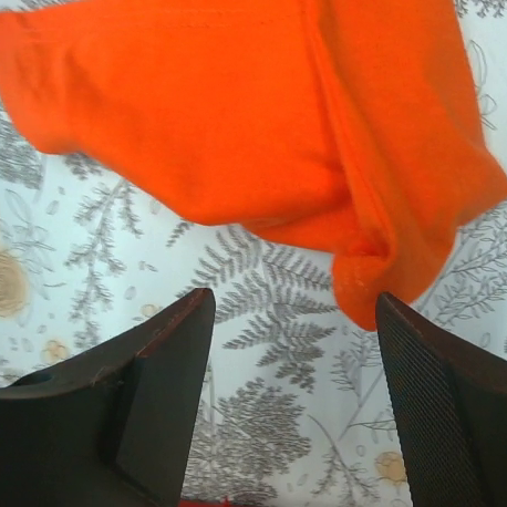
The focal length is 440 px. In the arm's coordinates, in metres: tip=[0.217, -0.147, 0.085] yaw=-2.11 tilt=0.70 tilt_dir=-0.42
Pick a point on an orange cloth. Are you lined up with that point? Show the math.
Orange cloth: at (300, 110)
Where the gripper would land, going straight down: (308, 256)
Gap right in the picture ≈ -0.001 m
Gap up in the picture ≈ 0.068 m
Picture right, in the arm's axes = (cos(yaw), sin(yaw)) = (cos(-2.11), sin(-2.11)) = (-0.513, -0.858)
Picture up, in the arm's axes = (-sin(yaw), cos(yaw)) = (0.858, -0.513)
Move = gap right × picture right + gap up × picture up = -0.001 × (-0.513, -0.858) + 0.068 × (0.858, -0.513) = (0.059, -0.034) m
Target = tip + move = (0.217, -0.147) + (0.059, -0.034) = (0.276, -0.181) m
Length of the move = √(0.059² + (-0.034)²) = 0.068 m
Lined up (within 0.02 m)? 0.068 ≥ 0.02, so no
